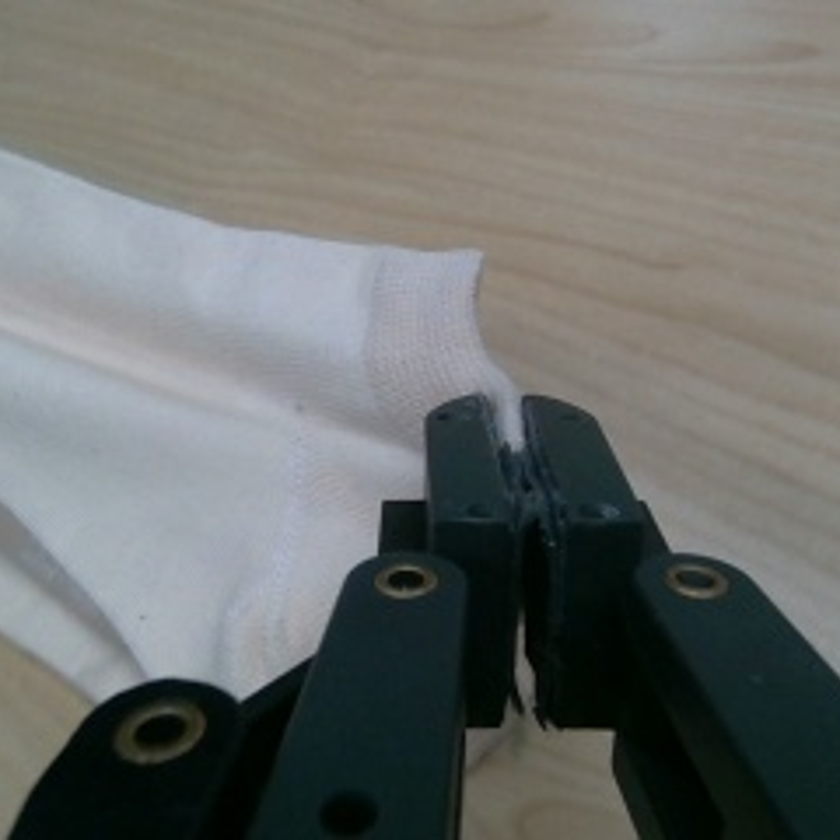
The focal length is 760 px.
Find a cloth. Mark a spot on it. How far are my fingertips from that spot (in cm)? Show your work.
Where the fingertips would meet: pixel (503, 463), depth ~ 11.2 cm
Cloth: pixel (148, 379), depth ~ 14.6 cm
Forward = object depth - fingertip depth = 14.6 - 11.2 = 3.4 cm
Right of the fingertips ~ -6.5 cm
Down from the fingertips ~ -1.4 cm
Straight-line distance = sqrt(forward**2 + right**2 + down**2) = sqrt(3.4**2 + (-6.5)**2 + (-1.4)**2) = 7.5 cm
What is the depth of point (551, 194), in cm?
21.8
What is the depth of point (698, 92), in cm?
22.8
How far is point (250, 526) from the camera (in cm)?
12.1
